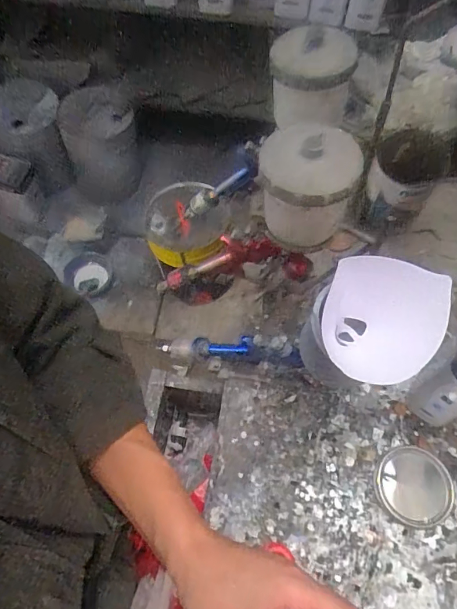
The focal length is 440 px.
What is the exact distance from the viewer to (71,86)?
4.855 feet

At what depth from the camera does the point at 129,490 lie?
33.5cm

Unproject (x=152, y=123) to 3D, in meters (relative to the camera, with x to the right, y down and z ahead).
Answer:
(-0.254, -0.606, 1.455)

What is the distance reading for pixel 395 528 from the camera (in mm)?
551

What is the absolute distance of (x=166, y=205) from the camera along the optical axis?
1527mm

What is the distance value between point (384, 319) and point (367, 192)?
0.989ft

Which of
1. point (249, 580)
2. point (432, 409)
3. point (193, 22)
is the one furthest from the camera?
point (193, 22)

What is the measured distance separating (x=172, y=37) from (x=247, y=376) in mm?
1132

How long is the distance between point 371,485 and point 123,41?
140.5cm

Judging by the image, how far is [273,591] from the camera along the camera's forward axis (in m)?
0.29

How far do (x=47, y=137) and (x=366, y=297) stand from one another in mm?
1487

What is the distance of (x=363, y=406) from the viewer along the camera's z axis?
61.1 cm

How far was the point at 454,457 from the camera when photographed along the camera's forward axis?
23.48 inches

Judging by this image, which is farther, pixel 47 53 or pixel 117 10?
pixel 47 53

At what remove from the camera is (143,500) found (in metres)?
0.33

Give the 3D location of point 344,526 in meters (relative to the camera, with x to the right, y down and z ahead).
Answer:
(0.143, 0.275, 0.548)

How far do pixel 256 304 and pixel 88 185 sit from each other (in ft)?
4.00

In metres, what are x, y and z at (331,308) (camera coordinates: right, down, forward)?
(0.106, 0.004, 0.454)

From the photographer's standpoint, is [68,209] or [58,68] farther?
[68,209]

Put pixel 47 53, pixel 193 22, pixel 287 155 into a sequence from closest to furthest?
pixel 287 155 < pixel 193 22 < pixel 47 53

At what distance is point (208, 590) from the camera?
0.933 feet

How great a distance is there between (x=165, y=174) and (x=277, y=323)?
1066 millimetres

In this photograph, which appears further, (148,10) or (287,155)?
(148,10)
